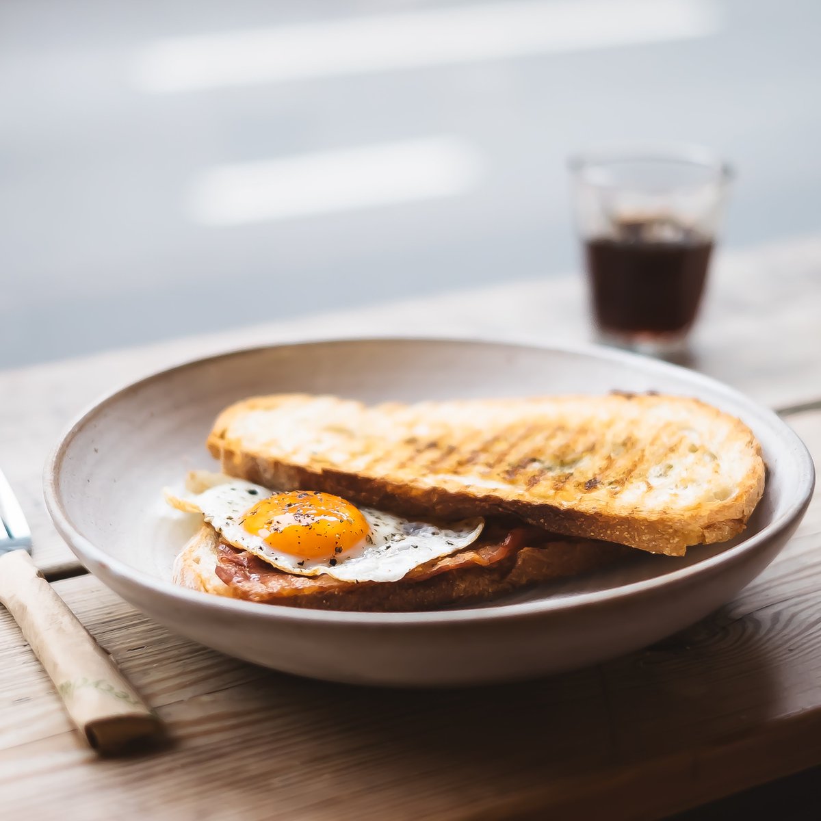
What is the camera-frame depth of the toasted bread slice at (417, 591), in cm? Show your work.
Opposite edges: (181, 551), (625, 554)
Actual size across the line of sight ≈ 13.1 cm
Apparent size = √((625 − 181)² + (554 − 551)²) = 444 px
Focal length ≈ 1830 px
Depth = focal length × actual size / apparent size = 1830 × 13.1 / 444 = 54.0 cm
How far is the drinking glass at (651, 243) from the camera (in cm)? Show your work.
Opposite edges: (653, 152), (653, 355)
Actual size across the line of sight ≈ 8.5 cm
Apparent size = 355 − 152 = 203 px
Depth = focal length × actual size / apparent size = 1830 × 8.5 / 203 = 76.6 cm
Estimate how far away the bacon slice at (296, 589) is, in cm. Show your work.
Opposite edges: (217, 558), (533, 544)
Actual size across the line of sight ≈ 9.3 cm
Apparent size = √((533 − 217)² + (558 − 544)²) = 316 px
Depth = focal length × actual size / apparent size = 1830 × 9.3 / 316 = 53.9 cm
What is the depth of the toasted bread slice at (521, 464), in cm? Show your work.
Opposite edges: (224, 408), (763, 489)
Actual size across the line of sight ≈ 17.6 cm
Apparent size = √((763 − 224)² + (489 − 408)²) = 545 px
Depth = focal length × actual size / apparent size = 1830 × 17.6 / 545 = 59.1 cm
